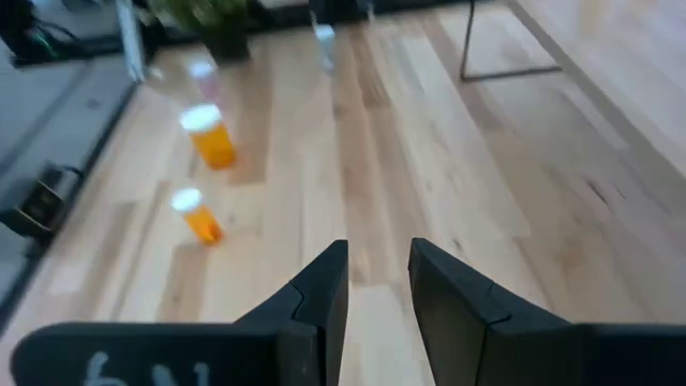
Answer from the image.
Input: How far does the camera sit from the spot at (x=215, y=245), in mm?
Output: 351 mm
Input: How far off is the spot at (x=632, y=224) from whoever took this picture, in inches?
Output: 12.4 in
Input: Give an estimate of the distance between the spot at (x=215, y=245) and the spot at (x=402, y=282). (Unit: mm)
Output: 191 mm
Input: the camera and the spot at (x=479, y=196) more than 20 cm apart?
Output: Yes
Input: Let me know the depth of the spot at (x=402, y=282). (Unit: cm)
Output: 30.3 cm
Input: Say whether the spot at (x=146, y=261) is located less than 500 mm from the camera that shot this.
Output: Yes
